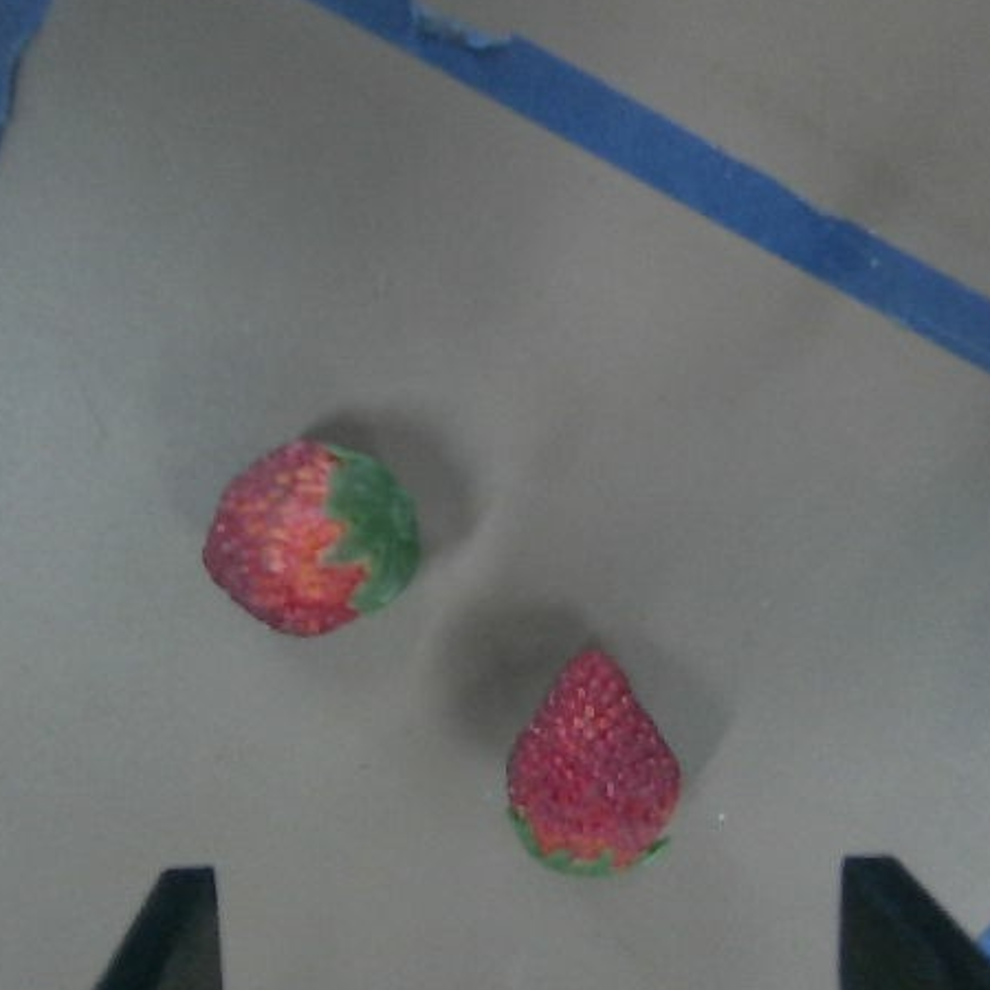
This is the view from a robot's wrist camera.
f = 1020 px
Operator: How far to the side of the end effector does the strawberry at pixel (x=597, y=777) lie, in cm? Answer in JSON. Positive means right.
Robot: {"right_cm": 1.3}
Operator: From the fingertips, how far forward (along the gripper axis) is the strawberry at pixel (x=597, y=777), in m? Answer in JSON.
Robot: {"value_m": 0.014}
